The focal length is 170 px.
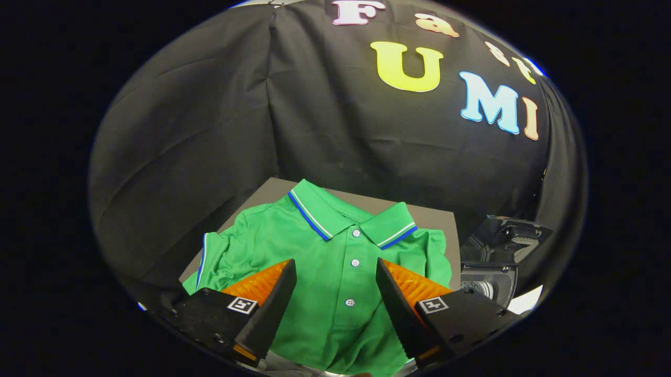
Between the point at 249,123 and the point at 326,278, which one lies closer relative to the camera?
the point at 326,278

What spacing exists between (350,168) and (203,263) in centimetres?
77.5

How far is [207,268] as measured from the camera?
0.504 feet

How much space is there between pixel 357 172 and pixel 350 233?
0.663 metres

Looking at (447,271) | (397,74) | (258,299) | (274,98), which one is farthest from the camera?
(274,98)

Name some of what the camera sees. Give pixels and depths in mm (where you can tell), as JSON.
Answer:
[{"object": "green polo shirt", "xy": [320, 245], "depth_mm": 215}, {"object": "grey table", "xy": [262, 191], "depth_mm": 350}, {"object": "washing machine", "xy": [490, 277]}]

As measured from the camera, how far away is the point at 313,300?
0.150 m

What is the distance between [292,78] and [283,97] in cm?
11.4

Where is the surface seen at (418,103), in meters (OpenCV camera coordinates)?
(0.333, -0.452, 0.581)

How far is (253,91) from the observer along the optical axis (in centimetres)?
53.1

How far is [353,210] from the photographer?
26.2 cm

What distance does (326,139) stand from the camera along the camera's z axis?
0.762 m

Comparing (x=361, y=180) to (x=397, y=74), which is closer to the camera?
(x=397, y=74)

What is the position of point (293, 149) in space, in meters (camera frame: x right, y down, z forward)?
(-0.225, -0.258, 0.785)

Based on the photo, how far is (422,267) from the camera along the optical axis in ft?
0.554

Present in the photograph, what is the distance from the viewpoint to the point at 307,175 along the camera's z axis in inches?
34.76

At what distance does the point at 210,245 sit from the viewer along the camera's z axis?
0.180 m

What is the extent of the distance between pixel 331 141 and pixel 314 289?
28.83 inches
